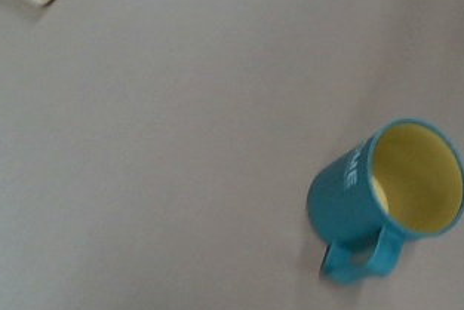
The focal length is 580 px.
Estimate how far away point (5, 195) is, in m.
0.35
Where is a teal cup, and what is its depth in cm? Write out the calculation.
Pixel: (395, 190)
Edge pixels: (327, 241), (455, 153)
Apparent span = sqrt((455 - 327)^2 + (241 - 153)^2) = 155 px
Physical span ≈ 11.4 cm
Depth = focal length * physical span / apparent span = 580 * 11.4 / 155 = 42.7 cm
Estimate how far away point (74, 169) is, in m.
0.38
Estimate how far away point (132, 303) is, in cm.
36.6
